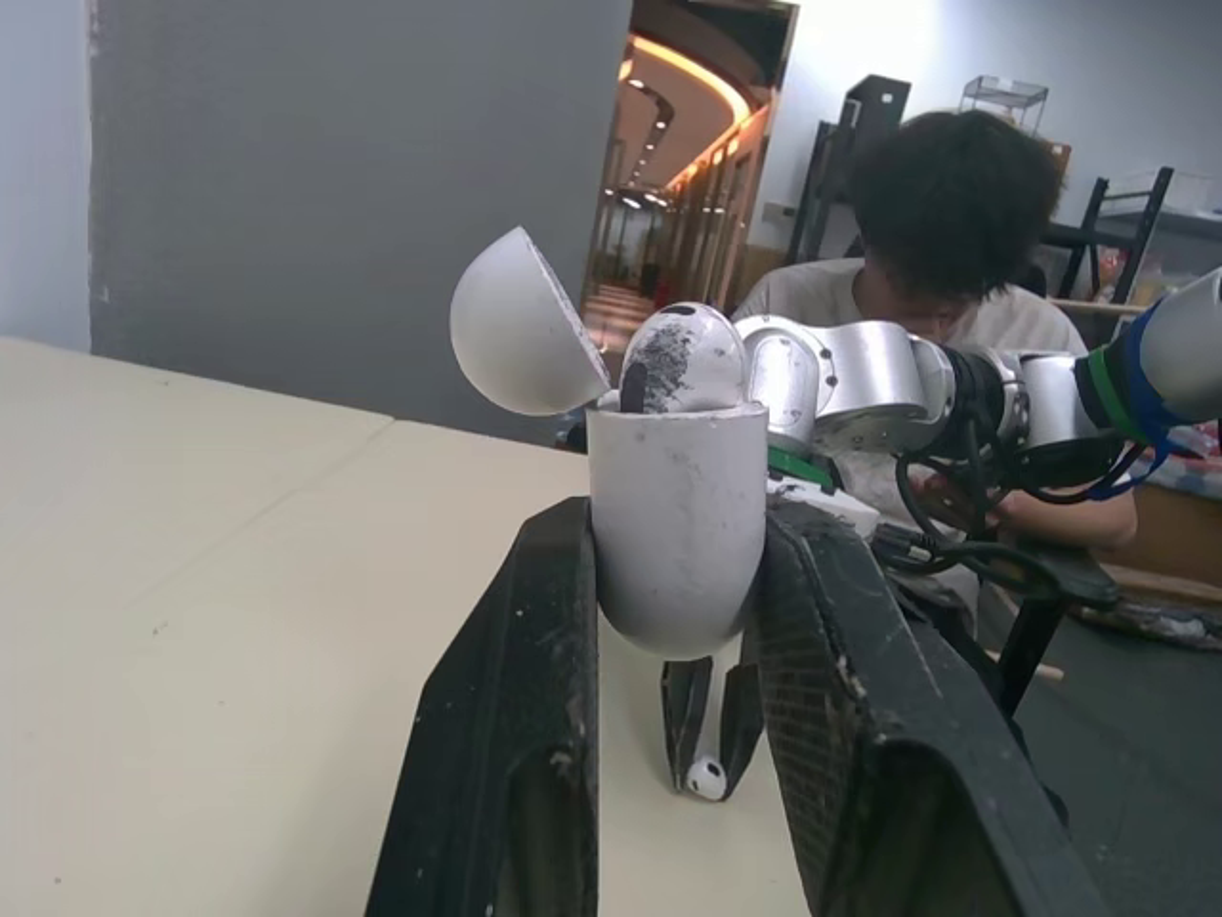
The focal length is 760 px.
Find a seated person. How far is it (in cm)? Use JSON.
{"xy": [934, 213], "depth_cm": 79.8}
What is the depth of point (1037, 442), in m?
0.378
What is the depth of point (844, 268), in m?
0.931
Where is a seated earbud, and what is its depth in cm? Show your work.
Position in the image: (680, 360)
Opposite edges: (625, 358), (747, 358)
Size in the image = 747 - 625 = 122 px
Real size: about 1.4 cm
Distance = focal length * real size / size in the image = 760 * 1.4 / 122 = 8.7 cm
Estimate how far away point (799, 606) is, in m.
0.072
